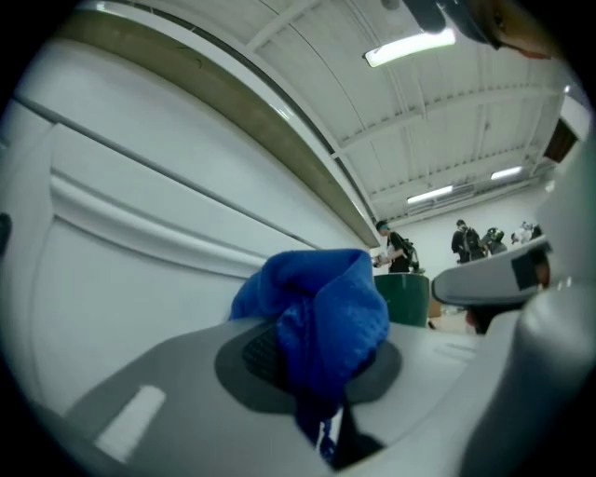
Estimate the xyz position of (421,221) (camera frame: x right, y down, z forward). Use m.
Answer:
(3.775, -0.512, 3.580)

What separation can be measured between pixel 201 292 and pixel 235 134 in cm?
14.3

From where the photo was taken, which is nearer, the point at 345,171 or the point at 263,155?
the point at 263,155

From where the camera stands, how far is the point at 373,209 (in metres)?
3.566

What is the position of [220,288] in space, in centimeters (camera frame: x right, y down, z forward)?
(-5.4, 3.4, 8.3)

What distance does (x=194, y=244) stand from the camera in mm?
74

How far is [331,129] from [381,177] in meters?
1.622

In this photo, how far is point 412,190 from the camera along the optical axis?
2734 mm

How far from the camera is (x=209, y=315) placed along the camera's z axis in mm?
73

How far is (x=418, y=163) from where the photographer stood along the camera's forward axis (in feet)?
7.357

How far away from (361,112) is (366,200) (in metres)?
2.050

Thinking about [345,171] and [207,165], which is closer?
[207,165]

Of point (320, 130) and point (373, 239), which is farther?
point (320, 130)

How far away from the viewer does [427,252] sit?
320.8 centimetres

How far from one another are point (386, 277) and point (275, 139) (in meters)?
0.851

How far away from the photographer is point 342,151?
206.1cm

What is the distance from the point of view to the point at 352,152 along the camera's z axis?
223.5cm

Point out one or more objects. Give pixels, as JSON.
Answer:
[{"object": "white panelled cabinet door", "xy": [141, 241]}, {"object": "dark green bin", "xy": [406, 298]}, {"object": "bunched blue cloth", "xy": [322, 313]}]
